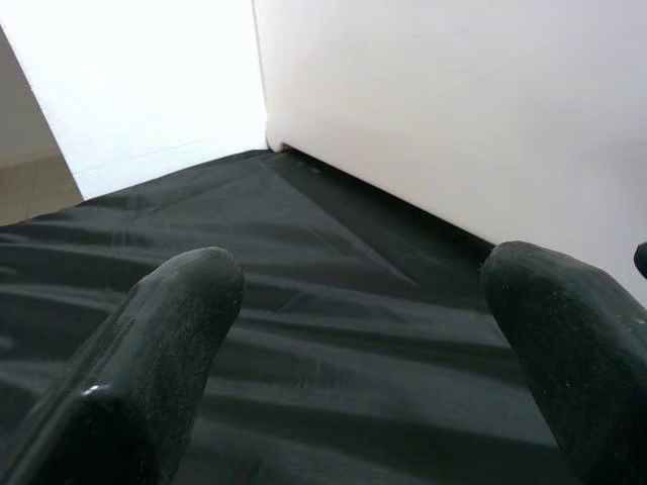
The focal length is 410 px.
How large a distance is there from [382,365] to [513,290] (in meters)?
0.14

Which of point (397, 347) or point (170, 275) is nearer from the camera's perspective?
point (170, 275)

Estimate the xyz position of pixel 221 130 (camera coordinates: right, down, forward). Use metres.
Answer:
(-0.140, -0.139, 0.525)

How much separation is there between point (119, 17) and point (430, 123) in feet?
1.19

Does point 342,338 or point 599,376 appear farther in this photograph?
point 342,338

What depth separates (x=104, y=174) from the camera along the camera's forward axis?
0.47 metres

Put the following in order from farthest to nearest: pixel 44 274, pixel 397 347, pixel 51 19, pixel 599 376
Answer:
pixel 51 19
pixel 44 274
pixel 397 347
pixel 599 376

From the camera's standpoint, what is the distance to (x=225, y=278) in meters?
0.09

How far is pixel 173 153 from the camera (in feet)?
1.65

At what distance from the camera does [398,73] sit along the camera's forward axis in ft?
1.03

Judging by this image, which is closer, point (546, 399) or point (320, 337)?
point (546, 399)

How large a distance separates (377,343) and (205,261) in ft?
0.53

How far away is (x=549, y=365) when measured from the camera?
0.247 feet

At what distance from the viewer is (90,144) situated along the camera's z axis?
45.9cm

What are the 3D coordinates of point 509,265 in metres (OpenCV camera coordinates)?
(0.038, 0.006, 0.088)

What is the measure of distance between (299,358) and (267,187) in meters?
0.25

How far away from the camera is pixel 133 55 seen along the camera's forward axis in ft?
1.48

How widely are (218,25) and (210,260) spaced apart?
0.48 m

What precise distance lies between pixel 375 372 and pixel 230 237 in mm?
192

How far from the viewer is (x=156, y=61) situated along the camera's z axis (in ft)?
1.52

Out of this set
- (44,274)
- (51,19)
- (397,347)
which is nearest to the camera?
(397,347)

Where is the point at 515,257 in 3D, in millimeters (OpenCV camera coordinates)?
(39, 4, 87)

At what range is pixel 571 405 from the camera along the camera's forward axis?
6.9 cm
